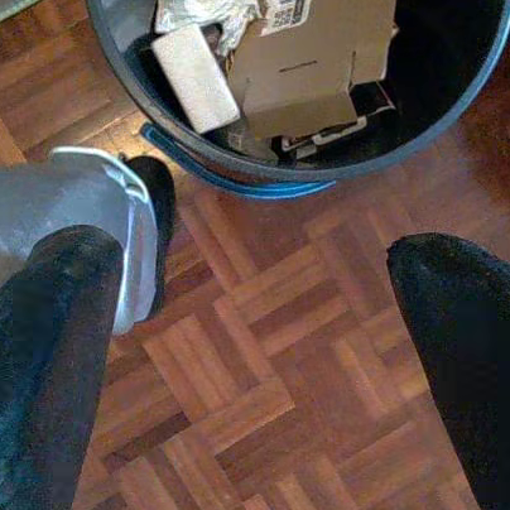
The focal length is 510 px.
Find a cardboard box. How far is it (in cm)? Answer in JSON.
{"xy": [311, 30], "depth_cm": 44.0}
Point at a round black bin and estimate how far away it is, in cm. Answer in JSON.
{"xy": [481, 67], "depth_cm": 33.8}
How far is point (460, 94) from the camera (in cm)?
34.8
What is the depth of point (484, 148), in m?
0.644
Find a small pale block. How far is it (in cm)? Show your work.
Location: (195, 77)
Edge pixels: (173, 32), (220, 126)
Span in the image = √((220 - 173)² + (126 - 32)²) = 105 px
Real span ≈ 8.0 cm
Distance from the camera = focal length · real span / span in the image = 510 · 8.0 / 105 = 38.9 cm
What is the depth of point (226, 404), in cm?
66.0
